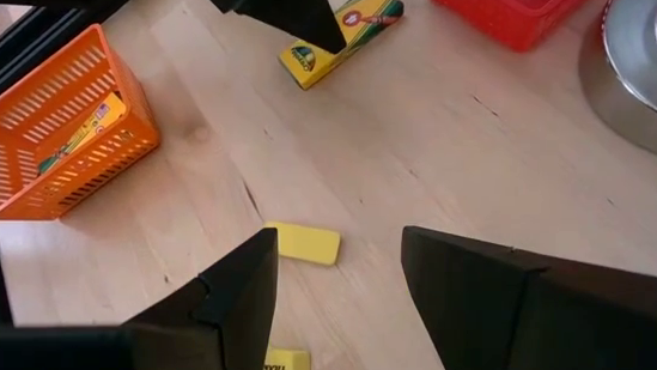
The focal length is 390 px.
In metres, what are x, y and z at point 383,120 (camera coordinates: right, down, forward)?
(0.038, -0.046, 0.277)

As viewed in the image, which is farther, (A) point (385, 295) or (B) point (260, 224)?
(B) point (260, 224)

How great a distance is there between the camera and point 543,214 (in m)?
0.23

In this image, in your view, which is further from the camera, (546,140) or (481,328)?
(546,140)

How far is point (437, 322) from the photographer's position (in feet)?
0.29

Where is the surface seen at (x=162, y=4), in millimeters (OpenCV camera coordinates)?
(-171, -186, 388)

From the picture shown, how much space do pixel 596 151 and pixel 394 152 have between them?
117mm

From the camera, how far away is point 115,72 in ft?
0.95

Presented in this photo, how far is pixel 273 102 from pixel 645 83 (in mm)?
232

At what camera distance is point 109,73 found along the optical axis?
345 millimetres

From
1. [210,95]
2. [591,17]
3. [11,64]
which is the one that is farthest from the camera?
[11,64]

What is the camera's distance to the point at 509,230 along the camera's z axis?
0.23 metres

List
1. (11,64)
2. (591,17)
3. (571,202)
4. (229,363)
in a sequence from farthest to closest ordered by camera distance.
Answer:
1. (11,64)
2. (591,17)
3. (571,202)
4. (229,363)

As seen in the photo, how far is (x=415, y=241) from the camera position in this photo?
97 millimetres

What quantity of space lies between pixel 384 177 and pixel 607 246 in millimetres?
128

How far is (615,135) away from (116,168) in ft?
1.17

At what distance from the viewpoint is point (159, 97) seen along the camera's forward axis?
0.35 metres

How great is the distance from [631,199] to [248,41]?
296 mm

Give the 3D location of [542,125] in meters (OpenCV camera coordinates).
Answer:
(0.132, -0.037, 0.246)

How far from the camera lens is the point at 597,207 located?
22.4 cm

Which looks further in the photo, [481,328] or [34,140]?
[34,140]

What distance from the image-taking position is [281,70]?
0.32 meters

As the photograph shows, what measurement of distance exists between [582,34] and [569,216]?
122 mm
